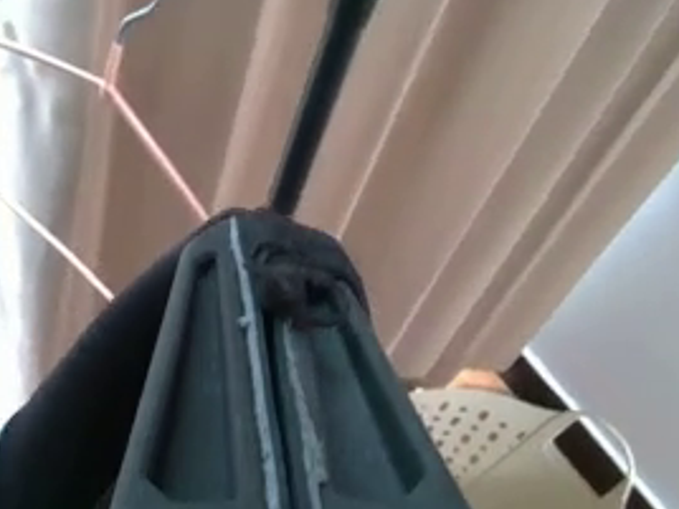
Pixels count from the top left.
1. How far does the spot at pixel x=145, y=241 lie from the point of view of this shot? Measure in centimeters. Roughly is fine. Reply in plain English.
Estimated at 82 cm.
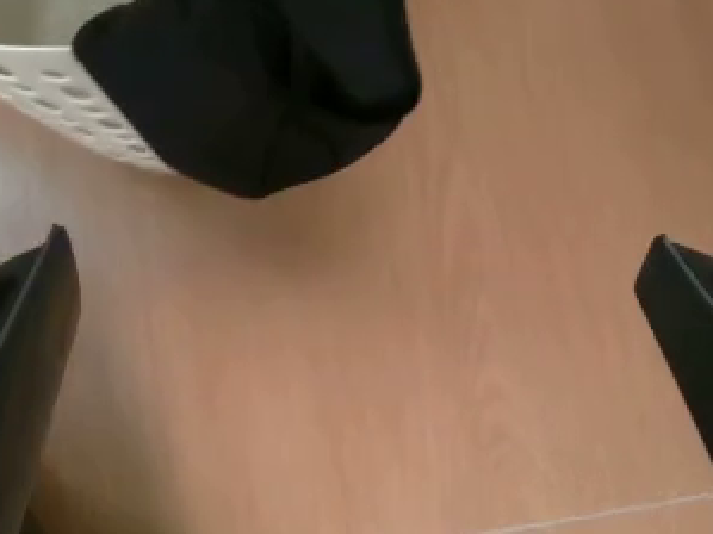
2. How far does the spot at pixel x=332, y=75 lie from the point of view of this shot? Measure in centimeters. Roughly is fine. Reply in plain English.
Estimated at 42 cm.
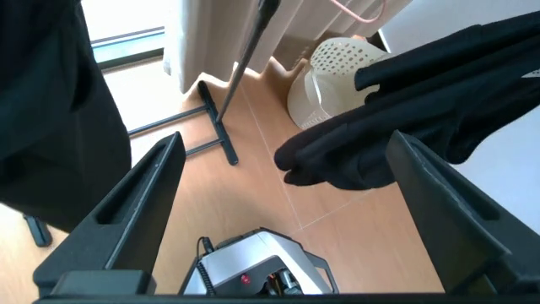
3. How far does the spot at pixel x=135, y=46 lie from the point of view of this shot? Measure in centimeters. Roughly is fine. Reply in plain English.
Estimated at 116 cm.
